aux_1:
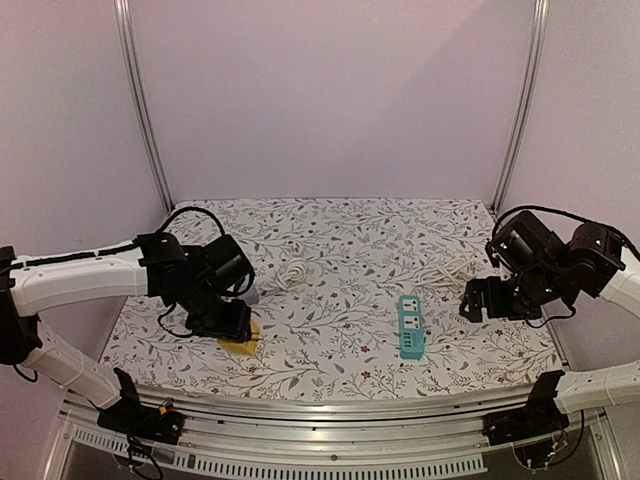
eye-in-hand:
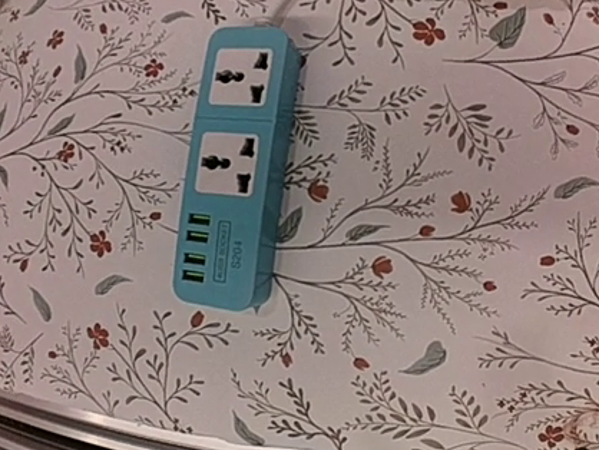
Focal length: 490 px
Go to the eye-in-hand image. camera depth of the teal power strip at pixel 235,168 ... 26.2 centimeters
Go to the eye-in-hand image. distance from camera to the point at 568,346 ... 24.3 centimeters
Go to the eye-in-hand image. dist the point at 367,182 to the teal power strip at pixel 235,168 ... 7.4 centimeters
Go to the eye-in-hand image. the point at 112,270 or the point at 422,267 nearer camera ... the point at 422,267
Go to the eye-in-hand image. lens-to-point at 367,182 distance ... 27.5 centimeters
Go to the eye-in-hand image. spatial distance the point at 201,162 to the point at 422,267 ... 13.5 centimeters
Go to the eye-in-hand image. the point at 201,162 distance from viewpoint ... 26.6 centimeters
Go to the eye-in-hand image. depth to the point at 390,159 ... 27.2 centimeters
